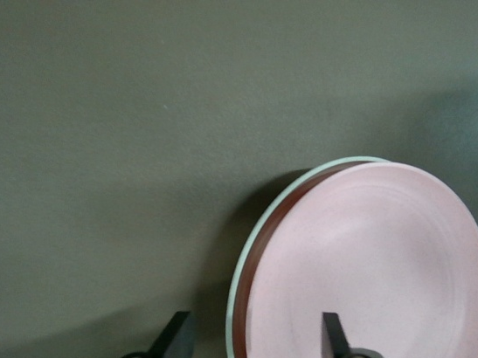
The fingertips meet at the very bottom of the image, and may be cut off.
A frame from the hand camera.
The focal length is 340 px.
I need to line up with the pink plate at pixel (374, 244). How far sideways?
Roughly 7.8cm to the right for the pink plate at pixel (374, 244).
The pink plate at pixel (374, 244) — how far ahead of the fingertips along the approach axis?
I'd say 7.5cm.
